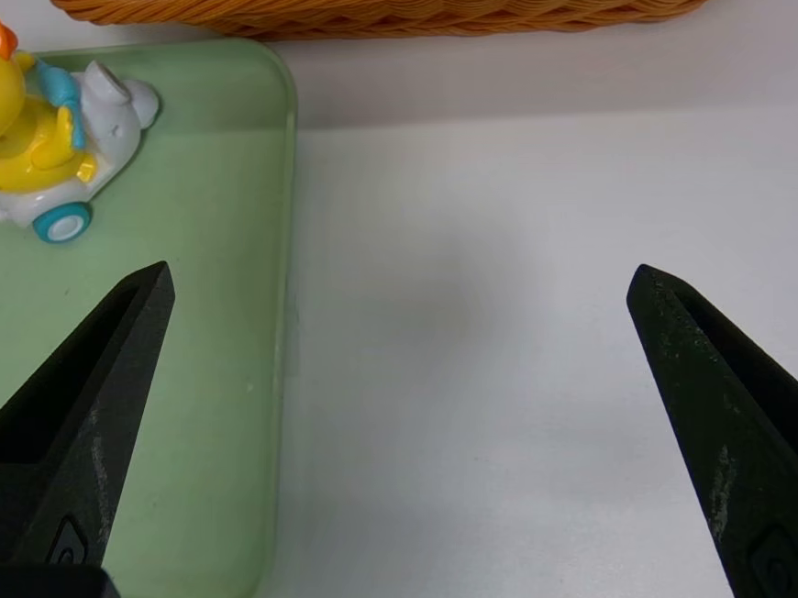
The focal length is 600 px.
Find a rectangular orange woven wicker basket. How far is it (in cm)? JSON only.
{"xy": [262, 7], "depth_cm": 20.1}
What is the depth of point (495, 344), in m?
0.25
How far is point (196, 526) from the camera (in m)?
0.26
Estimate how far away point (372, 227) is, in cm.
27.0
